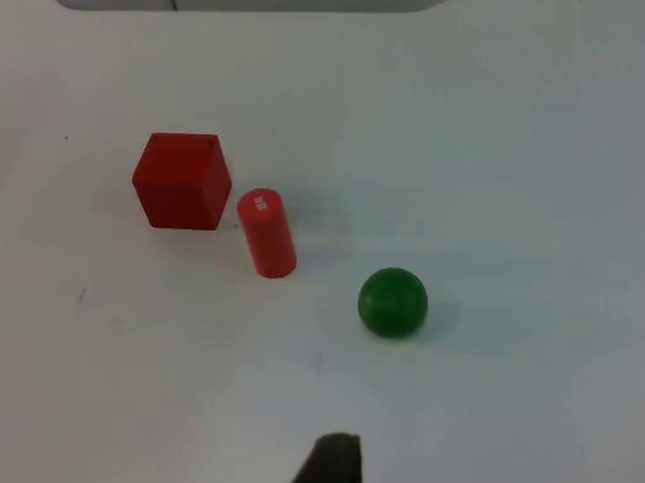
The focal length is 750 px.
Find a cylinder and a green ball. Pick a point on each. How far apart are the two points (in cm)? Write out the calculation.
Cylinder: at (267, 231), depth ≈ 47.8 cm
Green ball: at (391, 301), depth ≈ 45.4 cm
Difference in the image plane ≈ 9.1 cm
Depth difference = 47.8 − 45.4 = 2.4 cm
Total distance = √(difference in the image plane² + depth difference²) = √(9.1² + 2.4²) = 9.4 cm
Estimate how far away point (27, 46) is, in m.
0.713
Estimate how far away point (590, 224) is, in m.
0.532
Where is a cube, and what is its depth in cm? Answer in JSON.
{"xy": [180, 179], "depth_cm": 50.8}
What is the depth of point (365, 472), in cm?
41.9
